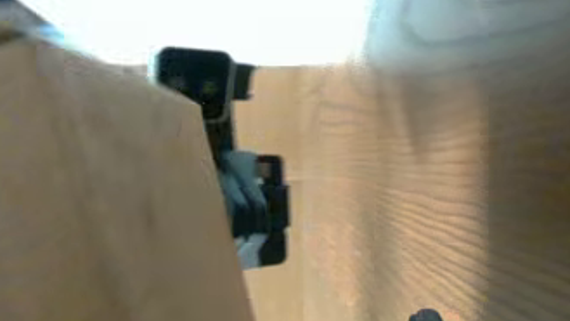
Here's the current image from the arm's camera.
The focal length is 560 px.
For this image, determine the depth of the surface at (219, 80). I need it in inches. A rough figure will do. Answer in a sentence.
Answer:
Looking through the camera, the surface at (219, 80) is about 13 in away.
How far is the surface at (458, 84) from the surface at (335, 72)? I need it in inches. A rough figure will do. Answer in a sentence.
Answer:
The distance separating the surface at (458, 84) and the surface at (335, 72) is roughly 15 in.
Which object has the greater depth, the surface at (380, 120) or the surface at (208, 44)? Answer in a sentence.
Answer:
Given the surface at (380, 120) and the surface at (208, 44), the farther one from the lens is the surface at (208, 44).
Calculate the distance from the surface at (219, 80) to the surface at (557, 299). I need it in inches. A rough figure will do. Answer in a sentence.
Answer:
The surface at (557, 299) lies at a distance from the surface at (219, 80) of about 8 in.
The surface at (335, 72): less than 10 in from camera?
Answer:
no
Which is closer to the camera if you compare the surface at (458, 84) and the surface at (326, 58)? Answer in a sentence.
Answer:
When the surface at (458, 84) and the surface at (326, 58) are compared by distance to the camera, the closer is the surface at (458, 84).
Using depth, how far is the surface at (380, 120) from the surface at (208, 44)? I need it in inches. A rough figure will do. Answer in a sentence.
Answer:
The distance separating the surface at (380, 120) and the surface at (208, 44) is roughly 21 in.
